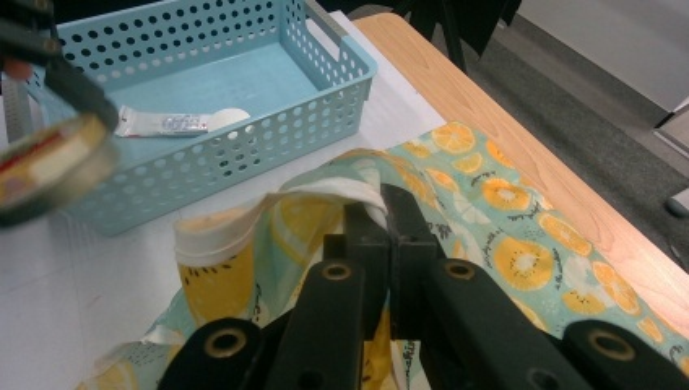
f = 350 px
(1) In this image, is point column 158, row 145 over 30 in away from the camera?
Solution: no
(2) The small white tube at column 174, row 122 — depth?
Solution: 37 cm
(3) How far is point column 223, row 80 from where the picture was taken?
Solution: 43 cm
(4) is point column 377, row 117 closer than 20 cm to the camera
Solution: no
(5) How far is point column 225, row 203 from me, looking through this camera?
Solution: 33 cm
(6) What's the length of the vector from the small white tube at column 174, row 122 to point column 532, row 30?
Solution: 170 cm
